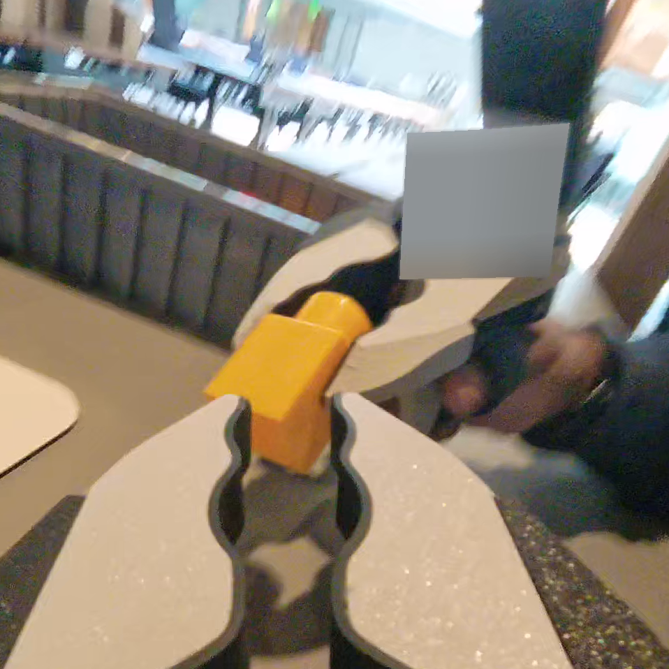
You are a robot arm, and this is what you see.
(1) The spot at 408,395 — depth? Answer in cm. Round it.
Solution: Roughly 20cm from the viewpoint.
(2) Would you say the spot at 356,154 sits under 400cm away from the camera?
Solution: Yes.
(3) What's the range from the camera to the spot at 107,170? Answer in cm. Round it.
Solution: Roughly 40cm.
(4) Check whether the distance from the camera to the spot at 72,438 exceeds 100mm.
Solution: Yes.
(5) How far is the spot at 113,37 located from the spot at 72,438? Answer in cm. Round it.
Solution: Roughly 298cm in a straight line.
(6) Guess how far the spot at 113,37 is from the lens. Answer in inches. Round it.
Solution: Maybe 110in.
